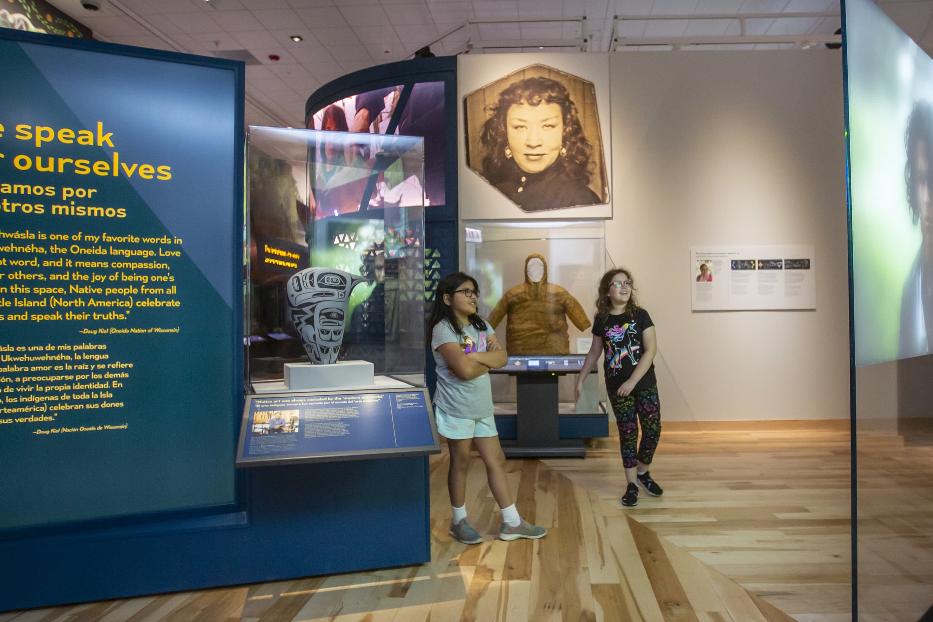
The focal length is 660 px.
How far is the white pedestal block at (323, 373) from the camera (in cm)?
281.2
